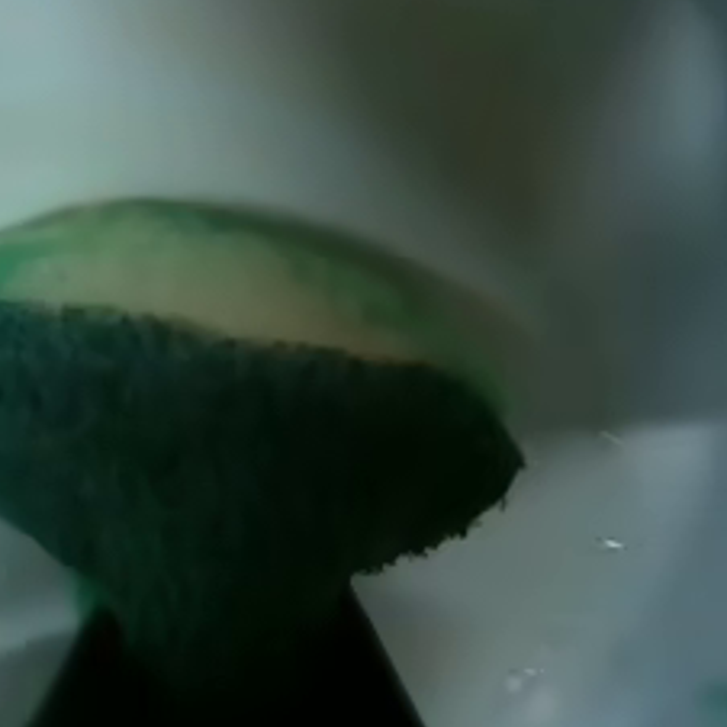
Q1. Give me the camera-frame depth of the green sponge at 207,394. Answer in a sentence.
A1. The distance from the camera to the green sponge at 207,394 is 7.1 cm.

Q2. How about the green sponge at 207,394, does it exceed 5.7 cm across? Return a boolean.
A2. false

